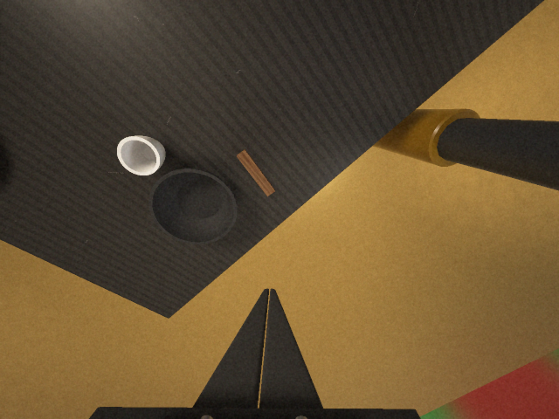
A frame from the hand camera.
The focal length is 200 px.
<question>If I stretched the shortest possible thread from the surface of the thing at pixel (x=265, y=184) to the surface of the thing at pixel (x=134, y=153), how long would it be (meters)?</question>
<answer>0.097</answer>
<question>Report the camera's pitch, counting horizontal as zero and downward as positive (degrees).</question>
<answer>63</answer>
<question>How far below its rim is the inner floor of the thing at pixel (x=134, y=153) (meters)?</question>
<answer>0.039</answer>
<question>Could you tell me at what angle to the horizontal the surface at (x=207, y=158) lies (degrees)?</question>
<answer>0</answer>
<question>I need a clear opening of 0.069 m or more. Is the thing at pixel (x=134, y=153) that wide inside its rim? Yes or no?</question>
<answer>No.</answer>
